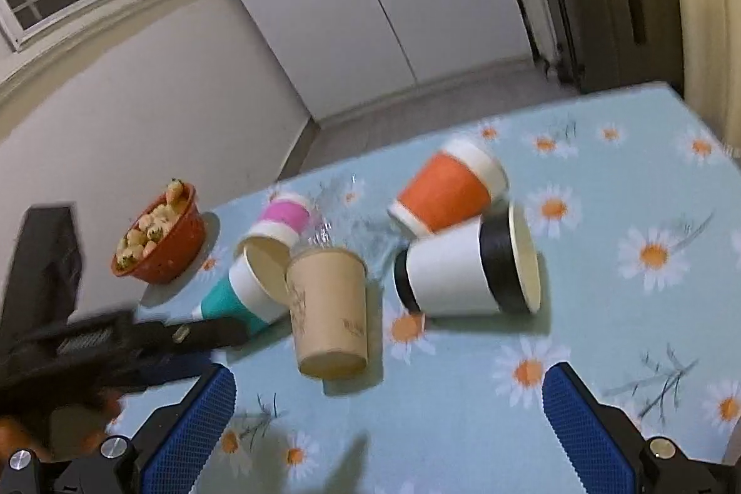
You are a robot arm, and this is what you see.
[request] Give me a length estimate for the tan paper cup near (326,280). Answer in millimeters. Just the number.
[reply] 100
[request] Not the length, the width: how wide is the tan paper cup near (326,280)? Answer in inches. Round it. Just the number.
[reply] 2
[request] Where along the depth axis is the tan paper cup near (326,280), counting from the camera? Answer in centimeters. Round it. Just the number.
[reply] 28
